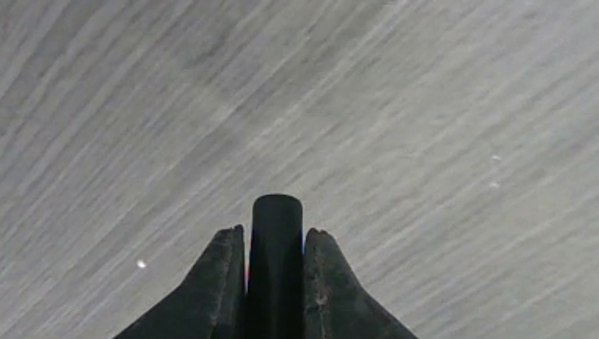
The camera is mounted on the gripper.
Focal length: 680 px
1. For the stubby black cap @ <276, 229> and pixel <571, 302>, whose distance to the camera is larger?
pixel <571, 302>
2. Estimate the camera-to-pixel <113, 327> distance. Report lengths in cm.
22.2
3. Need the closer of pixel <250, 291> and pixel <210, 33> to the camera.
pixel <250, 291>
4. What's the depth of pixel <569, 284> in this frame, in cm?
20.6
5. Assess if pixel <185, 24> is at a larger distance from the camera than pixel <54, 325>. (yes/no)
no
